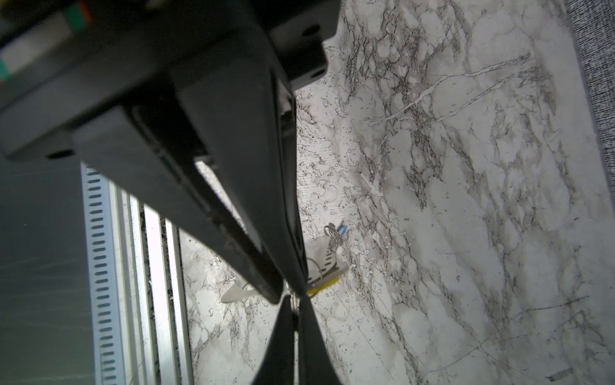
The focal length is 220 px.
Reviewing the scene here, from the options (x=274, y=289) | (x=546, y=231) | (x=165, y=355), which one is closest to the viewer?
(x=274, y=289)

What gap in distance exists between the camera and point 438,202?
1.135ft

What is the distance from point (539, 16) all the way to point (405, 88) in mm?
274

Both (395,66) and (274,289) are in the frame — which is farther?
(395,66)

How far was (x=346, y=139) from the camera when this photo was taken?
349 millimetres

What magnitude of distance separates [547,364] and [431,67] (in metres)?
0.472

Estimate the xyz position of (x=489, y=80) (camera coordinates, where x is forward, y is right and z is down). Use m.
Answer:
(0.365, 0.326, -0.166)

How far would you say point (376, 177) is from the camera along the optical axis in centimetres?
34.6

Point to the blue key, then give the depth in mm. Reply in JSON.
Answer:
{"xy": [343, 229], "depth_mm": 338}

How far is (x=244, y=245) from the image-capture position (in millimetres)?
72

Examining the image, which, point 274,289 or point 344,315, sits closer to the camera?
point 274,289

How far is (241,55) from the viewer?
46mm

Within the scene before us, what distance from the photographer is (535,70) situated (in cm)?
36.9

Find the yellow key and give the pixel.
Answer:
(327,285)

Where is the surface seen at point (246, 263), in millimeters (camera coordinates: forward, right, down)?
(72, -17, 25)

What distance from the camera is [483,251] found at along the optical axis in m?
0.342

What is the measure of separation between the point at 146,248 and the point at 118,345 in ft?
0.436

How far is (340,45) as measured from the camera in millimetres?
361

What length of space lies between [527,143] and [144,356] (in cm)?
67.9
